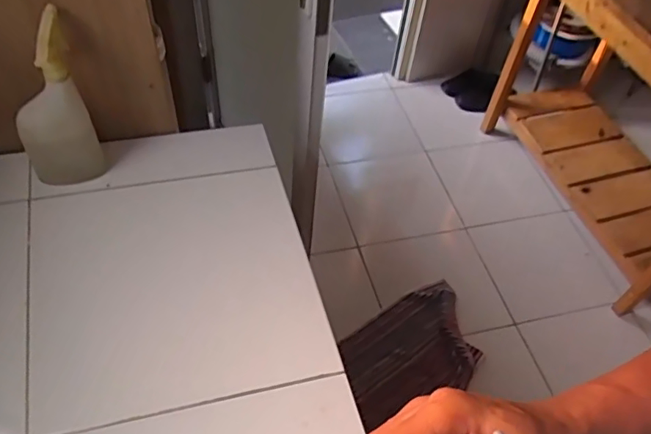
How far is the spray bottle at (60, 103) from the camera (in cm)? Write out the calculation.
Opposite edges: (44, 7), (99, 176)
Real span ≈ 26.1 cm
Apparent span = sqrt((99 - 44)^2 + (176 - 7)^2) = 178 px
Focal length ≈ 540 px
Distance = focal length * real span / apparent span = 540 * 26.1 / 178 = 79.2 cm
